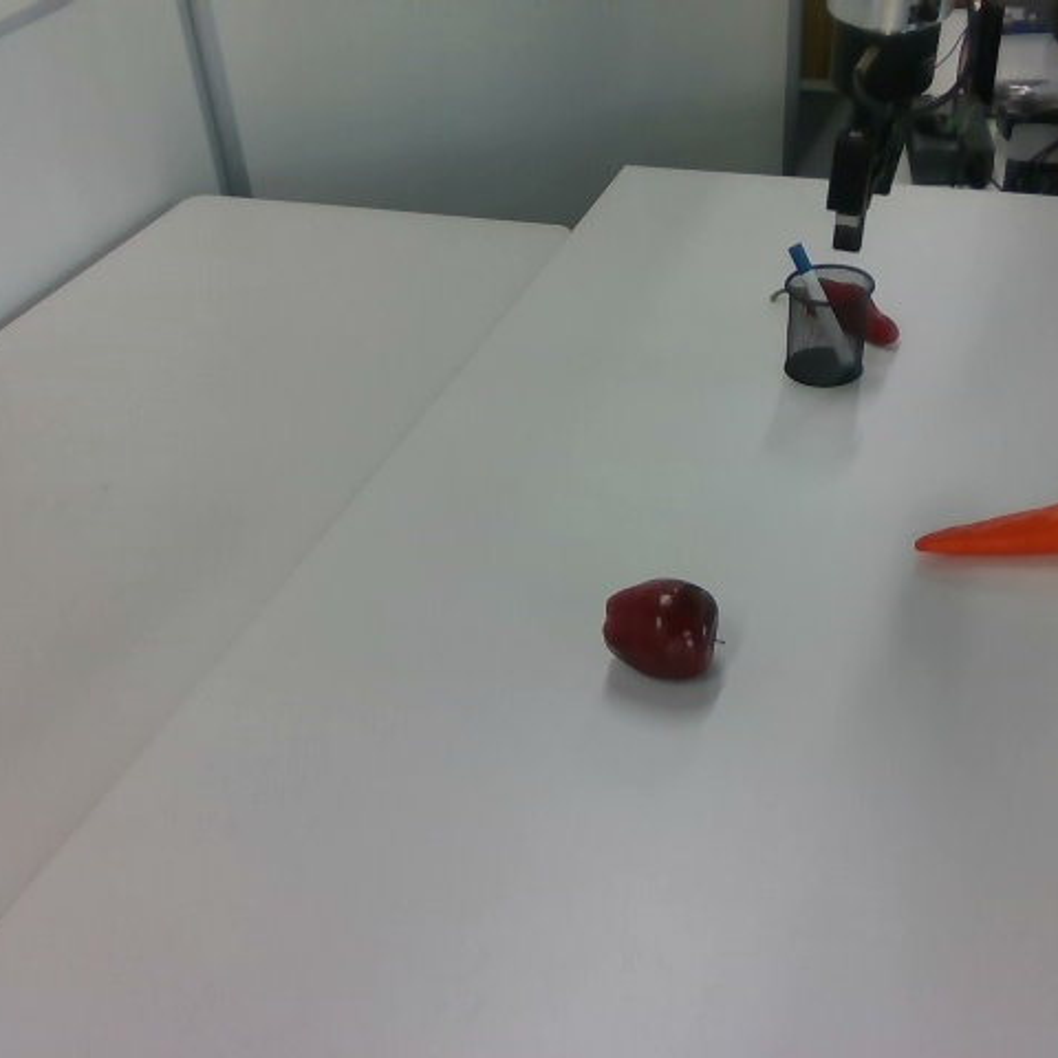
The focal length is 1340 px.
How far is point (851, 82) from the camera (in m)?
0.961
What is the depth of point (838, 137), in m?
0.958
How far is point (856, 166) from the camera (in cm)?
96.3
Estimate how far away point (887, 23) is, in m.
0.916
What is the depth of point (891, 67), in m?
0.942
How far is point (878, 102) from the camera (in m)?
0.961
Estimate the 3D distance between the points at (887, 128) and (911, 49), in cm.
6.6
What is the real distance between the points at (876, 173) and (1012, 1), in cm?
18.6
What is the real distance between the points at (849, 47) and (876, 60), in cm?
2.1
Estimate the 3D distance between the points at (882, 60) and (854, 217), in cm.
11.5
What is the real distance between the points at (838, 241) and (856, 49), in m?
0.142
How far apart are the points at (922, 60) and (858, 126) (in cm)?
6.1
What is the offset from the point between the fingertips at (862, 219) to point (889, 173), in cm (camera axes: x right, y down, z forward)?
2.4, -4.0, 1.2
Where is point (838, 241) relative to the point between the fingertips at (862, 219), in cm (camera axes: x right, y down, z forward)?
-2.8, 2.7, -4.3
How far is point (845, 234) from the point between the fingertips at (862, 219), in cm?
5.9
